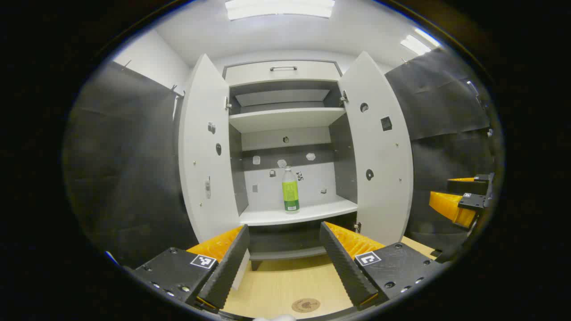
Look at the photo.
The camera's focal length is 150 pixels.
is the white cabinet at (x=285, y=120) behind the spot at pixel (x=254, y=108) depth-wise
No
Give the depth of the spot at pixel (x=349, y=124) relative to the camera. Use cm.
Looks like 48 cm.
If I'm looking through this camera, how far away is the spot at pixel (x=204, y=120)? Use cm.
The camera is 29 cm from the spot at pixel (x=204, y=120).
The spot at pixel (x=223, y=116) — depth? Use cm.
I'd say 41 cm.
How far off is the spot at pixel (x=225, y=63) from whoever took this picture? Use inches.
Estimated at 50 in.
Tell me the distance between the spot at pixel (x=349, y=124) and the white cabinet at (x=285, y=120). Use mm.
The distance is about 269 mm.
